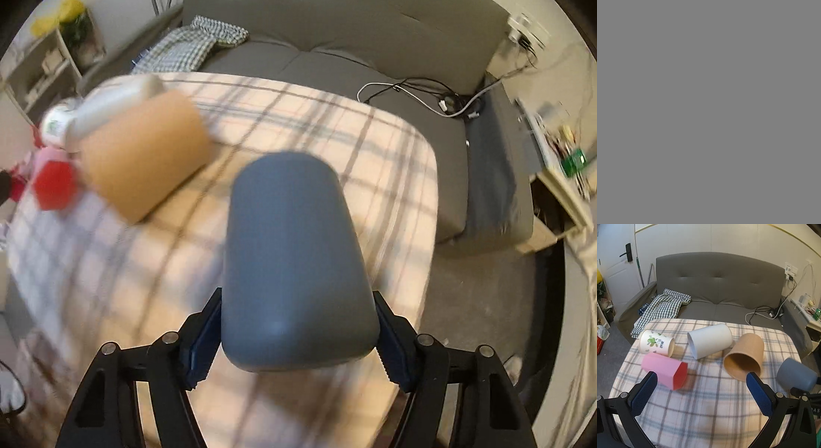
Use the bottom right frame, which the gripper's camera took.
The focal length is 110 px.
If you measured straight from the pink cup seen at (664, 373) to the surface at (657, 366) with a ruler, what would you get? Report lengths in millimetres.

25 millimetres

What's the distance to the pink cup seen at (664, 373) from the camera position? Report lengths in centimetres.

17.5 centimetres

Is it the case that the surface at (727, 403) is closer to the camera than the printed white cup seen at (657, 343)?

yes

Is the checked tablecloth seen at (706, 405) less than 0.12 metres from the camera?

no

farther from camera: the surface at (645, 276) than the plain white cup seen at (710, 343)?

yes

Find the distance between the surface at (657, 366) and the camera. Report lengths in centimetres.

18.6 centimetres

